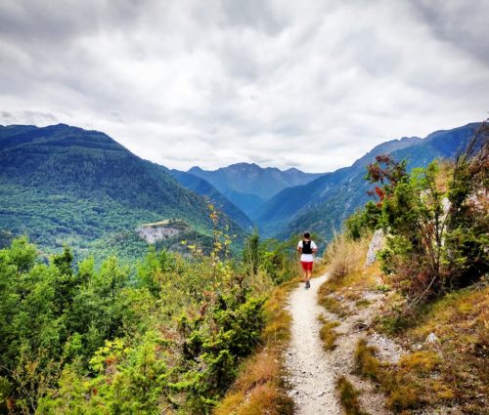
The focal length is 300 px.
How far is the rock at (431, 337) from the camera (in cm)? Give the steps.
Opposite edges: (425, 339), (438, 339)
Real span ~ 23.7 cm
Span in pixels = 438 - 425 = 13 px
Depth = focal length * real span / span in pixels = 300 * 23.7 / 13 = 546.9 cm
